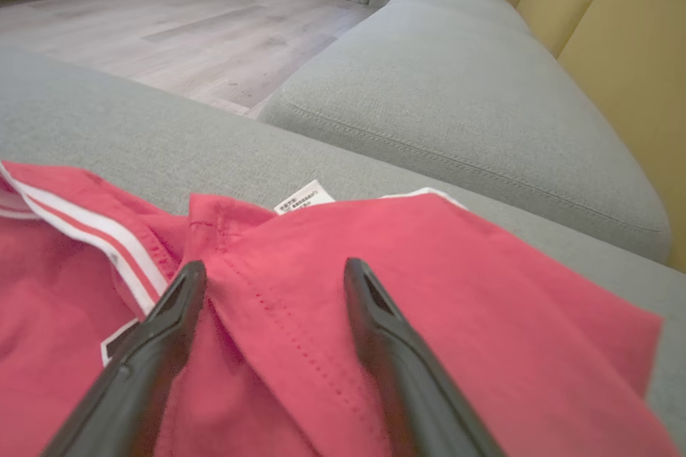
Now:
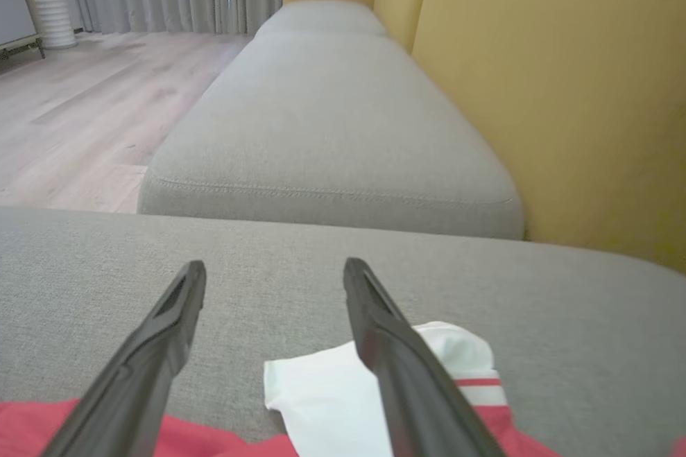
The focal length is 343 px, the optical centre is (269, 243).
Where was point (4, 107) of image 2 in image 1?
[121, 18]
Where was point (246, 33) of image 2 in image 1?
[367, 4]
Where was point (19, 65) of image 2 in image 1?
out of view
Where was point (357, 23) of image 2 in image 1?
[502, 16]
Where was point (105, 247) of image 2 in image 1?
[257, 138]
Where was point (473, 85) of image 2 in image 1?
[635, 107]
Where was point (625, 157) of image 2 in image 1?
out of view
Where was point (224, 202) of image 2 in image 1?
[351, 144]
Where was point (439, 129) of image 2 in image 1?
[596, 137]
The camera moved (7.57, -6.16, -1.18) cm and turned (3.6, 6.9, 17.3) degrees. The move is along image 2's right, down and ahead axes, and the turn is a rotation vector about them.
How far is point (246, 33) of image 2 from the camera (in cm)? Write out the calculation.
In image 1: (367, 4)
Lens distortion: small
With the camera's turn undone = (367, 4) rotated by (-3.6, -6.9, -17.3) degrees = (254, 26)
Shift in x = 254 - 246 = 8 px, too small to triangulate
Depth: about 308.4 cm
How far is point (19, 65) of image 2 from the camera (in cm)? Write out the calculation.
In image 1: out of view, so can't triangulate
Depth: about 228.1 cm
